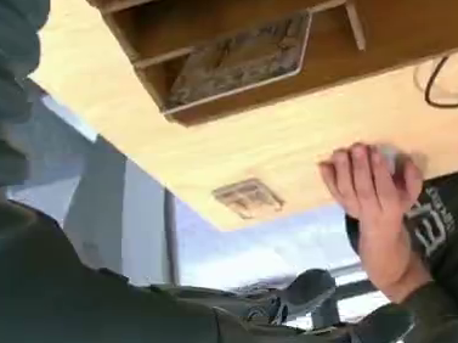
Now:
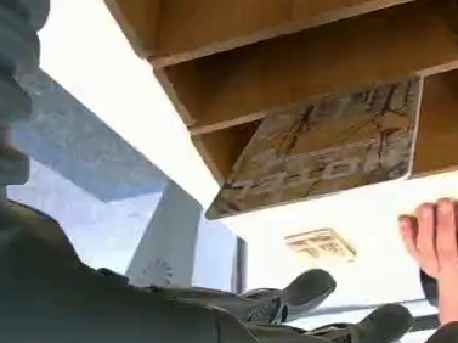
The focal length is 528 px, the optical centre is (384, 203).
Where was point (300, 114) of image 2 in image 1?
[221, 46]
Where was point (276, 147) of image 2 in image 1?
[205, 67]
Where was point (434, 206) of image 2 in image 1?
[348, 151]
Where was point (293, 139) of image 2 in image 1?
[218, 61]
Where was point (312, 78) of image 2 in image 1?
[228, 19]
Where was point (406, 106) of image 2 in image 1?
[298, 32]
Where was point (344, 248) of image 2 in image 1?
[271, 197]
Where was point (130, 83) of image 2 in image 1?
[59, 44]
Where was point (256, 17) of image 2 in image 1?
out of view
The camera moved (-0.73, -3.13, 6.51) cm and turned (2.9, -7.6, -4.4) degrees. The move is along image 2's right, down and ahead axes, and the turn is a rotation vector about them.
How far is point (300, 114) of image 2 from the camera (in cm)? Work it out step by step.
Match in image 1: (221, 46)
Lens distortion: small
Without the rotation = (221, 46) rotated by (-2.9, 7.6, 4.4) degrees = (308, 70)
Parallax in y = 70 - 114 = -44 px
Pixels from centre = 70 - 203 = -133 px
Depth = (focal length * move down - pixels from centre * move ahead) / parallax = (528 * (-3.13) - (-133) * 6.51) / (-44) = (-1652.64 - (-865.83)) / (-44) = -786.81 / (-44) = 17.9 cm
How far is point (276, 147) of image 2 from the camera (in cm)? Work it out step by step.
Match in image 1: (205, 67)
Lens distortion: small
Without the rotation = (205, 67) rotated by (-2.9, 7.6, 4.4) degrees = (291, 89)
Parallax in y = 89 - 147 = -58 px
Pixels from centre = 89 - 203 = -114 px
Depth = (focal length * move down - pixels from centre * move ahead) / parallax = (528 * (-3.13) - (-114) * 6.51) / (-58) = (-1652.64 - (-742.14)) / (-58) = -910.5 / (-58) = 15.7 cm
